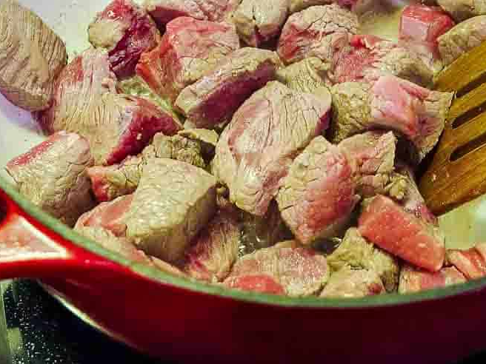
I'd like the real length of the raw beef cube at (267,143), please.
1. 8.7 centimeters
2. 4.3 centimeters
2. 4.3 centimeters
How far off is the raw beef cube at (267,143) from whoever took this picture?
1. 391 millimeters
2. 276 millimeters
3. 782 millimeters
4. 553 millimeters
1. 391 millimeters
